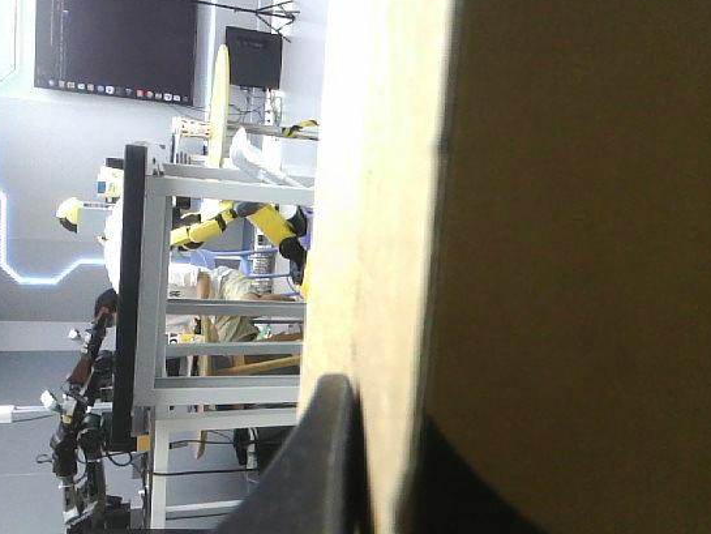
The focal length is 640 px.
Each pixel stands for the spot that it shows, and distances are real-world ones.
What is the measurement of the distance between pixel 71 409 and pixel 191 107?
149.01 inches

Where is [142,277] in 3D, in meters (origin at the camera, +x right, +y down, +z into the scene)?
(-0.485, 0.023, 1.482)

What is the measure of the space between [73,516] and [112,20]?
413.8cm

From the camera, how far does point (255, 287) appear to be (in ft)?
11.744

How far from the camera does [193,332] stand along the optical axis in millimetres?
3233

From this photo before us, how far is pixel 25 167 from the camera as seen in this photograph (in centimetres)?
484.0

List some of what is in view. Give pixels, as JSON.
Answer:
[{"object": "board", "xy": [573, 205]}]

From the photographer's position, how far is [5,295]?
495.1cm

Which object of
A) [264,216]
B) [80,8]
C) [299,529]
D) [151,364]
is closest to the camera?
[299,529]

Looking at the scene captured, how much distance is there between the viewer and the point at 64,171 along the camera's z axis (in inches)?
193.00

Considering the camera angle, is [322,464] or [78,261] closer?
[322,464]

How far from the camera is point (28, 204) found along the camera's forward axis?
488.3 centimetres

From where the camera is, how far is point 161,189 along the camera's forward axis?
1.457 m

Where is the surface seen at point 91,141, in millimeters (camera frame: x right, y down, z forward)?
(-1996, -953, 4912)

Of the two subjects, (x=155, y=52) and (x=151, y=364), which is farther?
(x=155, y=52)

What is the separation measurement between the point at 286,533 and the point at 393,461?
0.066 ft

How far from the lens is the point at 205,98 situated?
16.471ft

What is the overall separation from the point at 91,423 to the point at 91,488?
6.85 inches
